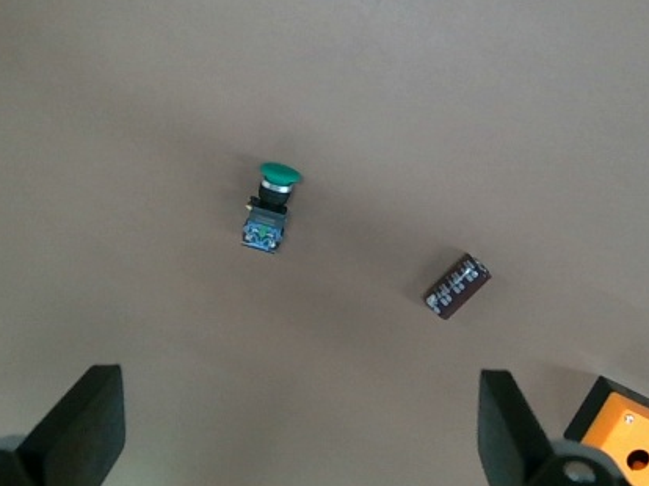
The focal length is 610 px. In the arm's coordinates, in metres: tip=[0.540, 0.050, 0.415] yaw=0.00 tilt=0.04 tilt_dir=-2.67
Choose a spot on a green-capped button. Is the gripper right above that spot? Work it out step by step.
Green-capped button: at (270, 206)
Where the gripper would land: (347, 167)
Error right in the picture ≈ -0.072 m
Error up in the picture ≈ -0.032 m
Picture right, in the arm's axes = (cos(yaw), sin(yaw)) = (cos(0.00), sin(0.00)) = (1.000, 0.000)
Picture up, in the arm's axes = (-sin(yaw), cos(yaw)) = (0.000, 1.000)
Move = error right · picture right + error up · picture up = -0.072 · (1.000, 0.000) + (-0.032) · (0.000, 1.000) = (-0.072, -0.032) m
Target = tip + move = (0.540, 0.050) + (-0.072, -0.032) = (0.468, 0.018) m
Length of the move = √((-0.072)² + (-0.032)²) = 0.079 m
Lined up (within 0.02 m)? 0.079 ≥ 0.02, so no
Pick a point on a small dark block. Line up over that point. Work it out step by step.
Small dark block: at (456, 287)
Where the gripper would land: (347, 167)
Error right in the picture ≈ 0.102 m
Error up in the picture ≈ -0.112 m
Picture right, in the arm's axes = (cos(yaw), sin(yaw)) = (cos(0.00), sin(0.00)) = (1.000, 0.000)
Picture up, in the arm's axes = (-sin(yaw), cos(yaw)) = (0.000, 1.000)
Move = error right · picture right + error up · picture up = 0.102 · (1.000, 0.000) + (-0.112) · (0.000, 1.000) = (0.102, -0.112) m
Target = tip + move = (0.540, 0.050) + (0.102, -0.112) = (0.642, -0.062) m
Length of the move = √(0.102² + (-0.112)²) = 0.151 m
Lined up before moving (within 0.02 m)? 0.151 ≥ 0.02, so no
